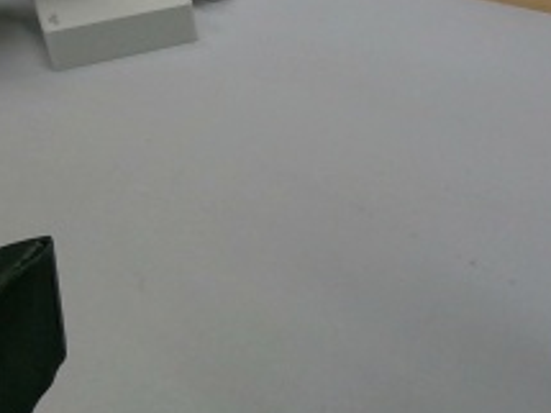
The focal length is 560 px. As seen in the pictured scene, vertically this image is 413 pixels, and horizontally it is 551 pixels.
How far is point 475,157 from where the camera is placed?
0.247 metres

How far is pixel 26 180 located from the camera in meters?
0.243

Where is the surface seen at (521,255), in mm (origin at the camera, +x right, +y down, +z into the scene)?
(89, 18, 203)

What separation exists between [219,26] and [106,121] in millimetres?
118

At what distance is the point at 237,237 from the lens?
213 mm

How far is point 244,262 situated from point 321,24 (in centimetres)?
20.7

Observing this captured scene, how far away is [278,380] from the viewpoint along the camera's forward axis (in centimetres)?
16.6

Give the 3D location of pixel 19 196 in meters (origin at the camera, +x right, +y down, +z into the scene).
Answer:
(-0.109, -0.004, 0.235)

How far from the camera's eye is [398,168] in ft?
0.797

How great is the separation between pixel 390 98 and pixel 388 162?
0.179 feet

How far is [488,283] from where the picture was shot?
0.634 ft

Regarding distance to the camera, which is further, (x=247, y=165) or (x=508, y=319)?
(x=247, y=165)

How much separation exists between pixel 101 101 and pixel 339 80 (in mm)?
126

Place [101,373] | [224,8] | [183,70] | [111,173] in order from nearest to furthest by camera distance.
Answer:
[101,373]
[111,173]
[183,70]
[224,8]

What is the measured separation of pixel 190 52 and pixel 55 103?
85mm

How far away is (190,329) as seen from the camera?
0.594ft

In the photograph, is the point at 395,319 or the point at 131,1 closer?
the point at 395,319

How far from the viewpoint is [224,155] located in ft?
0.832

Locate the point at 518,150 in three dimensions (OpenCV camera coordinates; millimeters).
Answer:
(108, -25, 250)

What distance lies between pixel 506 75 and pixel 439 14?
8.2 cm

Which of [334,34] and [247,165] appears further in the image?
[334,34]

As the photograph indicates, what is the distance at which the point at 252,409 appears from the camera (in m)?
0.159

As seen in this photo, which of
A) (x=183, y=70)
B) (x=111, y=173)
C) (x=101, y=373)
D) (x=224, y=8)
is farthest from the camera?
(x=224, y=8)
